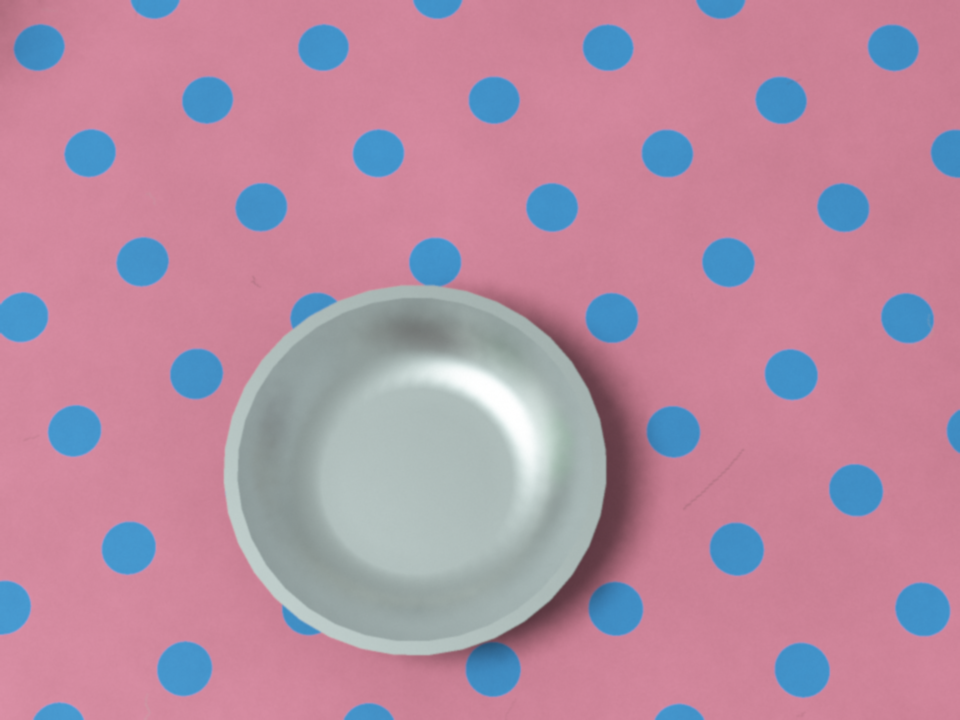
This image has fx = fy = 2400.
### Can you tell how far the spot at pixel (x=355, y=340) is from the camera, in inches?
21.4

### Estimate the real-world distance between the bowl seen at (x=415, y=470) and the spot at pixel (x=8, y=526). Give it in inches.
3.6

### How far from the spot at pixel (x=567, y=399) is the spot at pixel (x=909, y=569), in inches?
3.4

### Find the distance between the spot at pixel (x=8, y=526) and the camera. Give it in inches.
21.3

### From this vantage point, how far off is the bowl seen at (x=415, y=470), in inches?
21.3

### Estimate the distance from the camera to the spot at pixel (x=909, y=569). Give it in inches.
21.1

